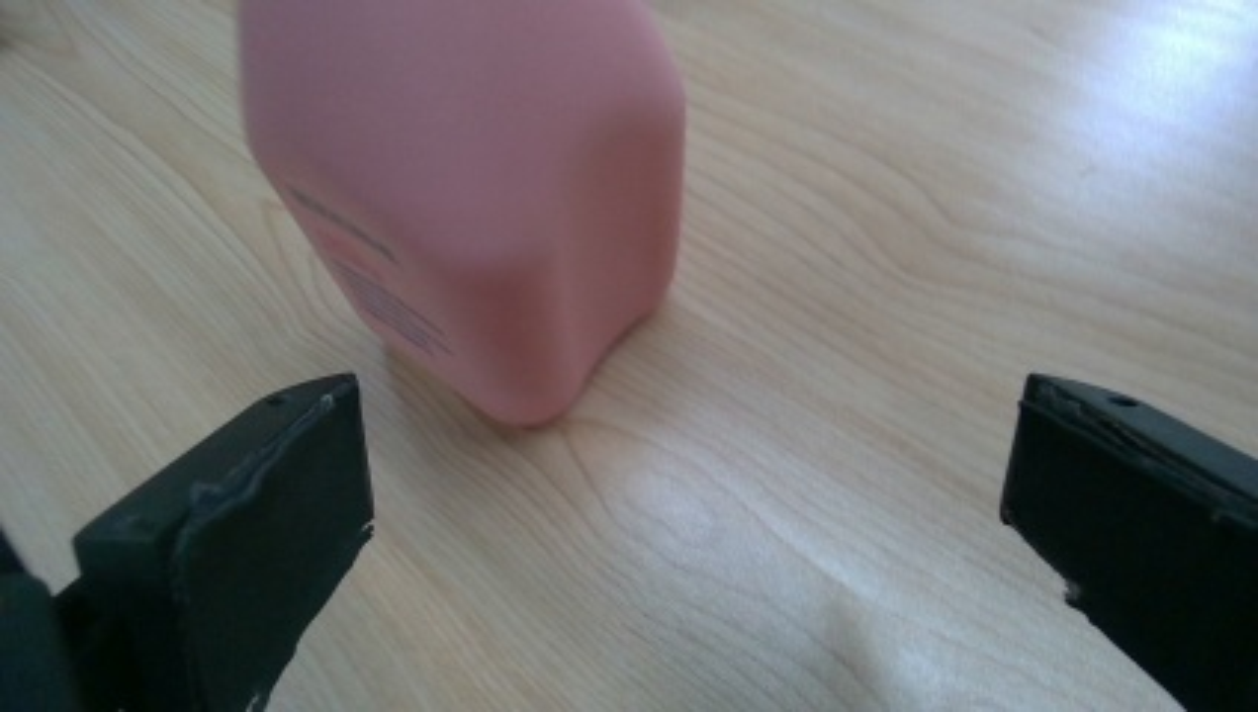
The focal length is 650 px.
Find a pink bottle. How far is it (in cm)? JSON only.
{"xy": [464, 126], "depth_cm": 9.3}
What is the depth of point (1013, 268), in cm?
17.9
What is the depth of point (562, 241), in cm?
11.2
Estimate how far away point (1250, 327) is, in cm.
16.5
